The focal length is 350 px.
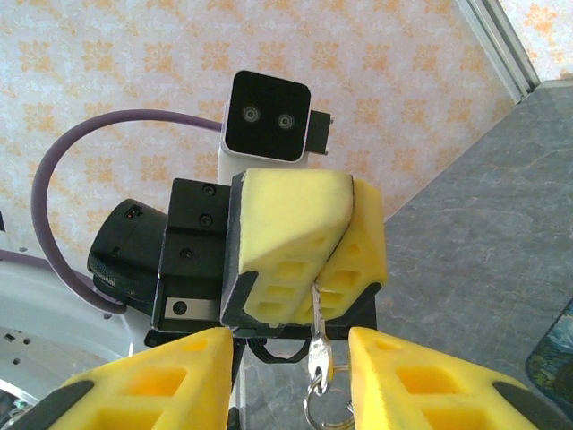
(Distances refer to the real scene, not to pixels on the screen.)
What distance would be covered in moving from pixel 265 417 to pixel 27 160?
0.572 metres

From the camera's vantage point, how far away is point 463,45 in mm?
635

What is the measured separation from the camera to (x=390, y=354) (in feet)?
0.245

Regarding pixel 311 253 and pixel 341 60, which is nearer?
pixel 311 253

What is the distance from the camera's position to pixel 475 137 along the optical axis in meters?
0.693

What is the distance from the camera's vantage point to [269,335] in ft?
0.457

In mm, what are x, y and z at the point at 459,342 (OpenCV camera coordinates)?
(176, 136, 361)

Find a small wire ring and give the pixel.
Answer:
[320, 408]

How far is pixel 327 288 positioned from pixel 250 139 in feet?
0.306

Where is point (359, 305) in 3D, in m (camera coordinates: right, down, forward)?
(0.025, 0.033, 0.125)

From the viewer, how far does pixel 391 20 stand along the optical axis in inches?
23.88

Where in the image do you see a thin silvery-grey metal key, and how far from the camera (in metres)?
[315, 313], 0.115 metres

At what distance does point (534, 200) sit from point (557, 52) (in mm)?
315

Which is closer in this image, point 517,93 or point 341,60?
point 341,60

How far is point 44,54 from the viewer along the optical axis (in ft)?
1.812

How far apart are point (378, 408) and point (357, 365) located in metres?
0.018

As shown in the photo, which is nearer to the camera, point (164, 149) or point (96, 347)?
point (96, 347)

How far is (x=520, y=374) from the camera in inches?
11.83

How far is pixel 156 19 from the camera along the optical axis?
1.831ft
